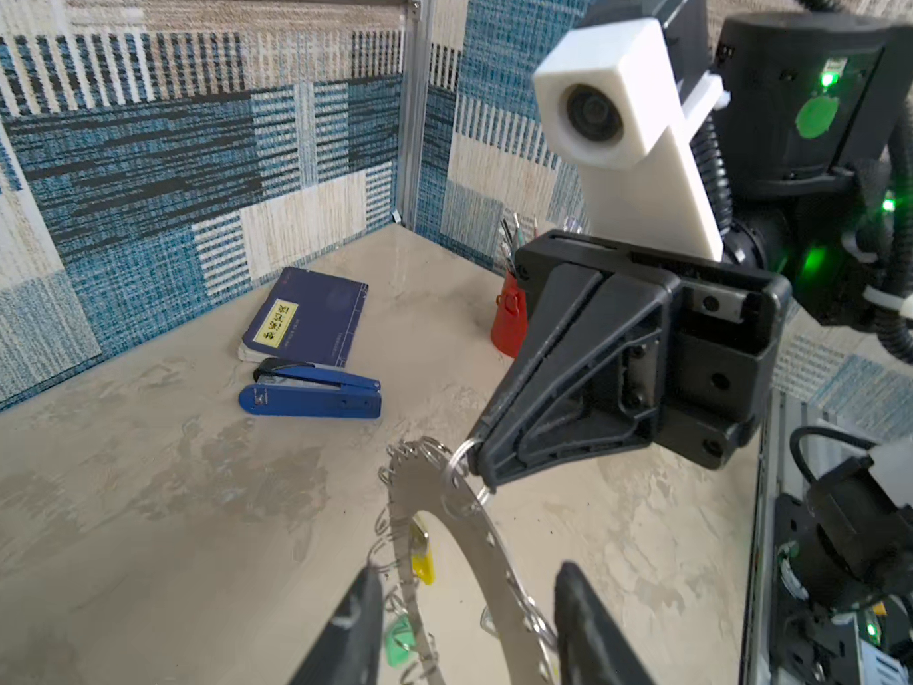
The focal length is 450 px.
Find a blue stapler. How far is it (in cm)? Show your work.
Location: (295, 388)
Opposite edges: (250, 385), (380, 390)
Size in the image = √((380 - 250)² + (390 - 385)²) = 130 px
Actual size ≈ 14.0 cm
Depth = focal length × actual size / size in the image = 450 × 14.0 / 130 = 48.5 cm
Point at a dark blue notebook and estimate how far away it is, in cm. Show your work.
Location: (304, 324)
Opposite edges: (258, 311), (353, 332)
Size in the image = √((353 - 258)² + (332 - 311)²) = 97 px
Actual size ≈ 12.9 cm
Depth = focal length × actual size / size in the image = 450 × 12.9 / 97 = 59.8 cm
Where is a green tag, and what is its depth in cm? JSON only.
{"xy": [814, 119], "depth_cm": 17.6}
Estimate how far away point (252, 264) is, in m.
0.688
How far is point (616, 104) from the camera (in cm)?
12.1
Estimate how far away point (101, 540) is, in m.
0.386
